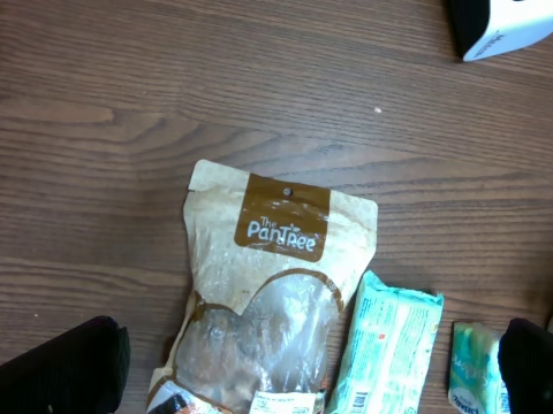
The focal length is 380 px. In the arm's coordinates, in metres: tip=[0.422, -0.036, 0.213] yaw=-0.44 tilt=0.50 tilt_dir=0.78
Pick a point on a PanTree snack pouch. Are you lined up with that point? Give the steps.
PanTree snack pouch: pixel (283, 235)
Spot straight below the gripper: (254, 255)
Gap right in the picture ≈ 0.023 m
Gap up in the picture ≈ 0.015 m
Picture right, in the arm's axes = (cos(yaw), sin(yaw)) = (cos(-0.44), sin(-0.44)) = (0.905, -0.426)
Picture up, in the arm's axes = (-sin(yaw), cos(yaw)) = (0.426, 0.905)
Move = gap right · picture right + gap up · picture up = 0.023 · (0.905, -0.426) + 0.015 · (0.426, 0.905) = (0.027, 0.004) m
Target = tip + move = (0.422, -0.036) + (0.027, 0.004) = (0.449, -0.032) m
Length of the move = √(0.027² + 0.004²) = 0.027 m
Lined up (within 0.02 m)? 0.027 ≥ 0.02, so no
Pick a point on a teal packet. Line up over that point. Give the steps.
Teal packet: pixel (396, 317)
Spot straight below the gripper: (254, 255)
Gap right in the picture ≈ 0.116 m
Gap up in the picture ≈ -0.054 m
Picture right, in the arm's axes = (cos(yaw), sin(yaw)) = (cos(-0.44), sin(-0.44)) = (0.905, -0.426)
Picture up, in the arm's axes = (-sin(yaw), cos(yaw)) = (0.426, 0.905)
Move = gap right · picture right + gap up · picture up = 0.116 · (0.905, -0.426) + (-0.054) · (0.426, 0.905) = (0.082, -0.098) m
Target = tip + move = (0.422, -0.036) + (0.082, -0.098) = (0.504, -0.134) m
Length of the move = √(0.082² + (-0.098)²) = 0.128 m
Lined up before moving (within 0.02 m)? 0.128 ≥ 0.02, so no
